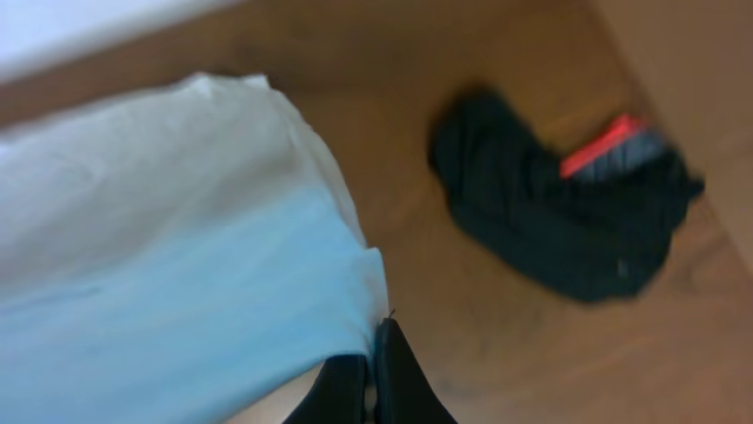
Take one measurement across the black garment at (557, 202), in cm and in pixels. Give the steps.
Physical size: about 29.3 cm
Endpoints: (431, 161), (670, 240)
Size in the image = sqrt((670 - 431)^2 + (240 - 161)^2) = 252 px
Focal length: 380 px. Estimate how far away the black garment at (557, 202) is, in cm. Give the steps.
Depth = focal length * physical size / size in the image = 380 * 29.3 / 252 = 44.2 cm
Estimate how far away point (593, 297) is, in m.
0.437
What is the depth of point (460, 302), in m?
0.438
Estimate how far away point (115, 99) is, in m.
0.452
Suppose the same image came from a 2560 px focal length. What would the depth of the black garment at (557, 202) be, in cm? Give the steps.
Depth = focal length * physical size / size in the image = 2560 * 29.3 / 252 = 297.7 cm
